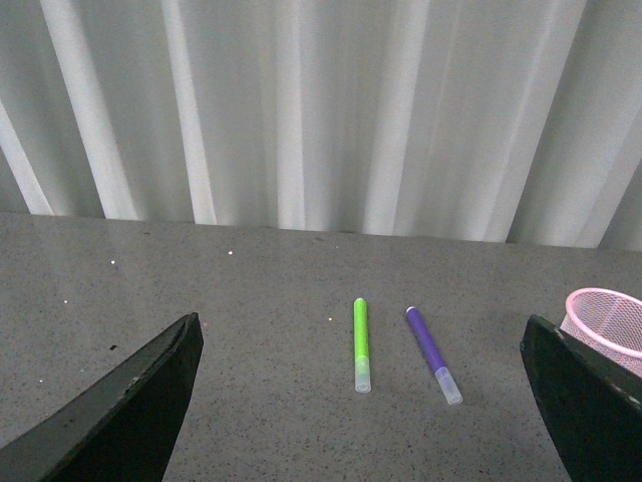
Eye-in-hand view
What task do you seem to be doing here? Probably putting the markers in the basket
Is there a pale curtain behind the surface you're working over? Yes, a pale curtain hangs there.
Looking from the camera, how much further away is the spot at x=79, y=87 than the spot at x=612, y=423? 480 millimetres
Measure the purple pen seen at x=432, y=351 to the spot at x=612, y=423, straight line. 385 millimetres
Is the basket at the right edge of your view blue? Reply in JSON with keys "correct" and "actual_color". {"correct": false, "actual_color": "pink"}
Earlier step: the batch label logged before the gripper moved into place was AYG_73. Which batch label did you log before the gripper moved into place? The batch label I logged was AYG_73.
In this image, is the purple pen seen at x=432, y=351 over 910 millimetres away from the camera? True or false? false
